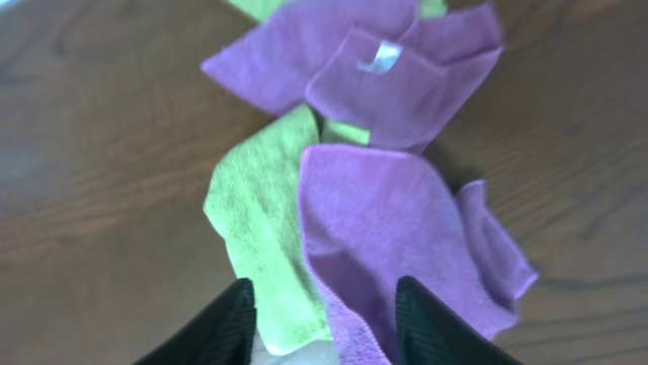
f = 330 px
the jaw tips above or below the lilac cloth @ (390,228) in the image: below
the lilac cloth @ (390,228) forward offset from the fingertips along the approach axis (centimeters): 15.1
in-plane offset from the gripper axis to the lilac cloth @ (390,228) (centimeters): right: 5.4 / down: 7.2
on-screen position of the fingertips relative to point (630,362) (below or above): above
